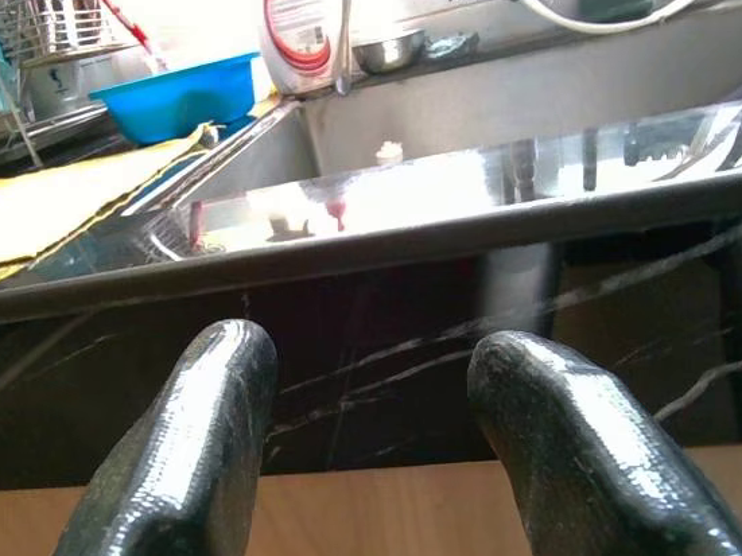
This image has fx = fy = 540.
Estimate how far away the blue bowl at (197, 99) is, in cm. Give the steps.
Real size ~ 13.4 cm
Edges: (115, 118), (252, 87)
Size in the image = sqrt((252 - 115)**2 + (118 - 87)**2) = 140 px
Distance = focal length * real size / size in the image = 540 * 13.4 / 140 = 51.7 cm
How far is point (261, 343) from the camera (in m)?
0.097
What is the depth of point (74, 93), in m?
0.627
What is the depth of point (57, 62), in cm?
55.9
